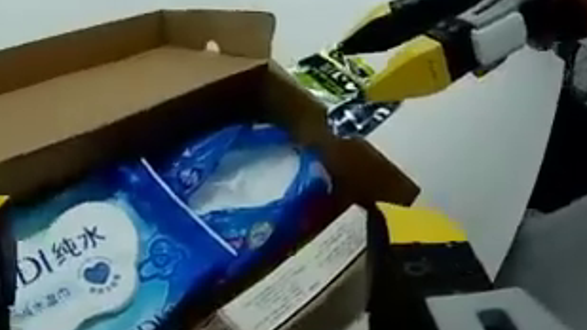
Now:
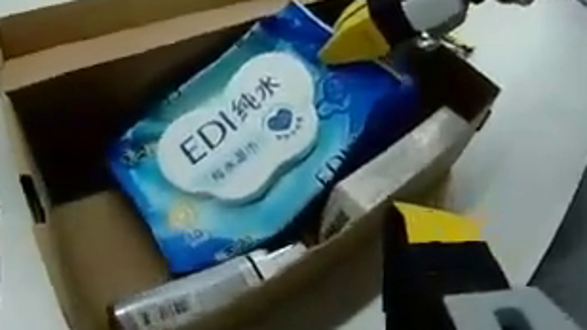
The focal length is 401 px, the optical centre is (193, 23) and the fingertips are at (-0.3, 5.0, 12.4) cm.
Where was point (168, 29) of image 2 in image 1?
[56, 95]
